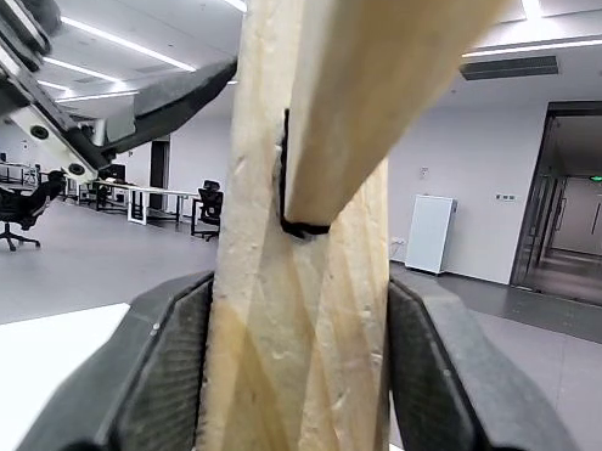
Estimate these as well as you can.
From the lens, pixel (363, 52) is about 0.05 meters away.
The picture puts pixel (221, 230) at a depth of 0.09 meters.
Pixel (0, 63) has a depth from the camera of 0.17 meters.
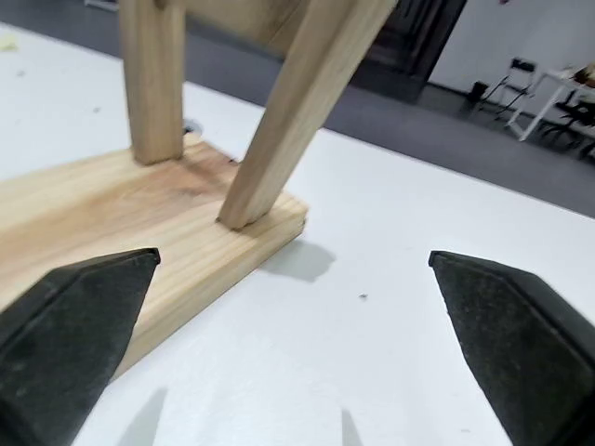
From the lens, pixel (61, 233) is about 0.16 meters away.
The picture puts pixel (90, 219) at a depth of 0.17 meters.
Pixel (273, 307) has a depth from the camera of 0.18 meters.
